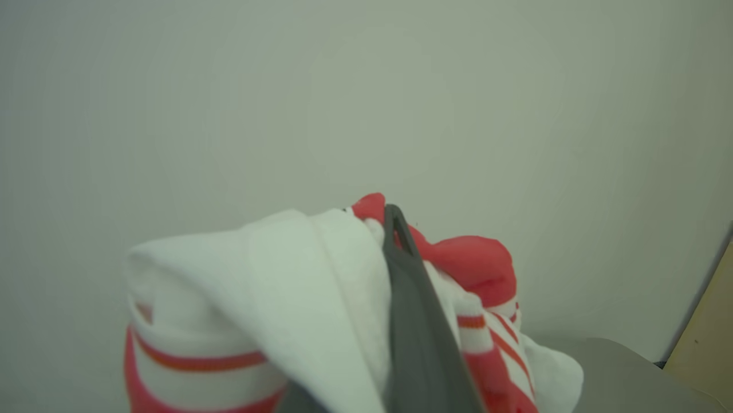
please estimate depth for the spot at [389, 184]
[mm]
450 millimetres or so.
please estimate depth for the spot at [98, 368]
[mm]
461 millimetres or so.
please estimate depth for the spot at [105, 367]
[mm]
464 millimetres or so.
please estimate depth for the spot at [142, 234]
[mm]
431 millimetres or so.
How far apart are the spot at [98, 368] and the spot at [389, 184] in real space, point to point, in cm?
About 58 centimetres, straight-line.
